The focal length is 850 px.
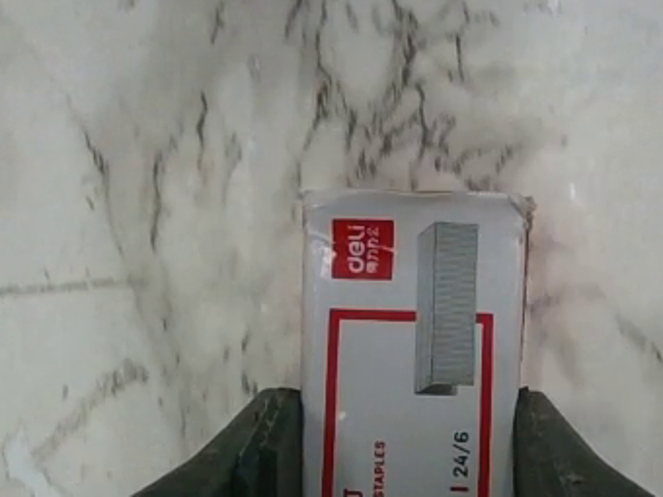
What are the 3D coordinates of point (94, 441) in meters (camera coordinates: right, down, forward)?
(-0.043, 0.036, 0.159)

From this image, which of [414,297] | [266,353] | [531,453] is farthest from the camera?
[266,353]

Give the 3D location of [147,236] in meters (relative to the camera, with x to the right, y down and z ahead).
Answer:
(-0.033, -0.002, 0.162)

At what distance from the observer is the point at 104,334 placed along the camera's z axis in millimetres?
161

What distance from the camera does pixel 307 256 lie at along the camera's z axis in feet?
0.468

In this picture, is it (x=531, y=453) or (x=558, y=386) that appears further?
(x=558, y=386)

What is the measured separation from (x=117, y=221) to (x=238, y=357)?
0.034 metres

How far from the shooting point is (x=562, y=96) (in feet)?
0.501

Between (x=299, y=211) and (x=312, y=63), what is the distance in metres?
0.028

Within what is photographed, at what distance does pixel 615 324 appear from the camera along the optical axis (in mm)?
147

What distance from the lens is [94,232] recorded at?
0.535 ft

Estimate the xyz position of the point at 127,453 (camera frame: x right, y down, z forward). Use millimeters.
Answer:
(-37, 38, 158)

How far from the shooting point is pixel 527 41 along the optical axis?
155mm

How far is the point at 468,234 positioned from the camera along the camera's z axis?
136mm

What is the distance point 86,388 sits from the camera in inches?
6.32

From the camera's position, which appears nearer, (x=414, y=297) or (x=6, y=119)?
(x=414, y=297)

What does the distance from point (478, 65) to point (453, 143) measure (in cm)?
1.5

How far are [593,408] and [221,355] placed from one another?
0.068 m

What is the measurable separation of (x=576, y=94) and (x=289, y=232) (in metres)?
0.058

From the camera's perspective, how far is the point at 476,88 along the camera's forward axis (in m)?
0.155

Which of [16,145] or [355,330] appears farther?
[16,145]

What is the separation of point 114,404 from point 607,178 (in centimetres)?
9.9

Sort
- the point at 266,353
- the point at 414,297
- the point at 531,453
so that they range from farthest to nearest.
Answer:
1. the point at 266,353
2. the point at 414,297
3. the point at 531,453
